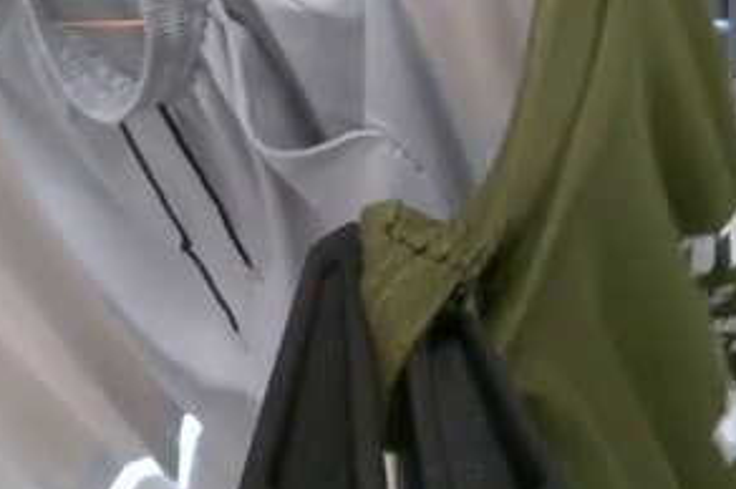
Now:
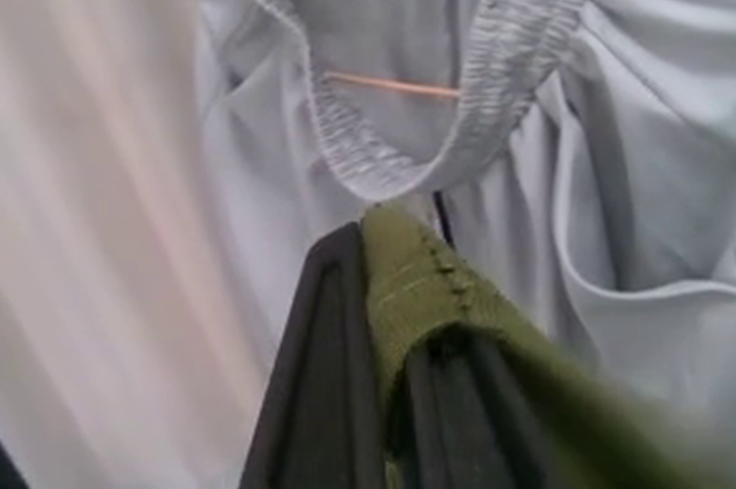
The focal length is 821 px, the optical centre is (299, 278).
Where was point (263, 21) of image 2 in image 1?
out of view
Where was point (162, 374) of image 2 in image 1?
out of view
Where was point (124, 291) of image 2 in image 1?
out of view
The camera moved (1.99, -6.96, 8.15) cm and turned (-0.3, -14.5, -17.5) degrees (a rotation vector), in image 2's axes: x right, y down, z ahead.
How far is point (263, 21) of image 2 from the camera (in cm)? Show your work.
Match in image 1: out of view, so can't triangulate
Depth by eye ≈ 44.7 cm
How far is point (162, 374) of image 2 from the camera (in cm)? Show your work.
Match in image 1: out of view, so can't triangulate
Depth by eye ≈ 126.5 cm
